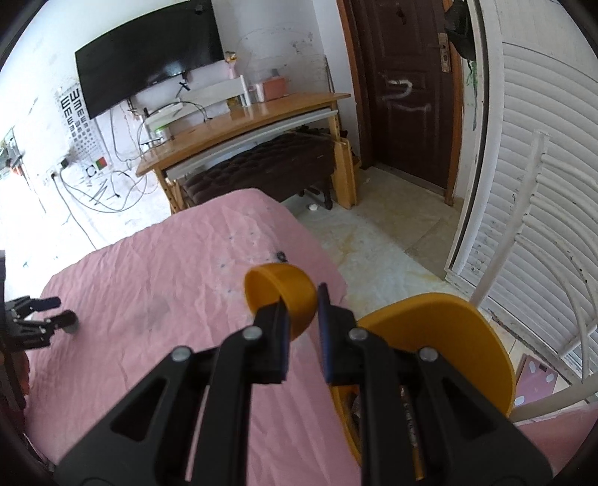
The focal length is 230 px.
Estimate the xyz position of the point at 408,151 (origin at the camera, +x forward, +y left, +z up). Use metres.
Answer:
(1.514, -0.791, 0.632)

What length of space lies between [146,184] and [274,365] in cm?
164.2

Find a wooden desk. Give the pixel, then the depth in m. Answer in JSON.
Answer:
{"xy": [243, 123], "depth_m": 0.919}

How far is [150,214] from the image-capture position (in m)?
1.386

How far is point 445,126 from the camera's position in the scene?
114.0 centimetres

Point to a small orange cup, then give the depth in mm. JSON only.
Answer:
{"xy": [280, 288], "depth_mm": 98}

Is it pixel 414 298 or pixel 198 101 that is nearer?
pixel 414 298

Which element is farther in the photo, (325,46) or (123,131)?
(325,46)

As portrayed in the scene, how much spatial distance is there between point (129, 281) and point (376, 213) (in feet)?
4.576

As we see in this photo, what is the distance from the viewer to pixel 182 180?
4.141 feet

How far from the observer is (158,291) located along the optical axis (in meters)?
0.201

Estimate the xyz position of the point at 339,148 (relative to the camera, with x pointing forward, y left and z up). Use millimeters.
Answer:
(1256, -214, 503)

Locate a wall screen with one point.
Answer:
(150,52)

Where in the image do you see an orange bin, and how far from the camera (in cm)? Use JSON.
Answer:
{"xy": [441, 337], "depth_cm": 28.4}

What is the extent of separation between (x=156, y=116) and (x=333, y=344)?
1.515 metres

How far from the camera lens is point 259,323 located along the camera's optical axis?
0.087m

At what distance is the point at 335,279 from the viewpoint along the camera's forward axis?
442 millimetres

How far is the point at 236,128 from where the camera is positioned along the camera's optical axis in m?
0.903

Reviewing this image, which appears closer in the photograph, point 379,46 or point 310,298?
point 310,298

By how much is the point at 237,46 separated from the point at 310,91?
2.315 ft

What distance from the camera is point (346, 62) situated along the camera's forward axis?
1409 mm

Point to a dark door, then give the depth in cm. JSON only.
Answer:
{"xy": [404, 94], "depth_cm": 125.3}
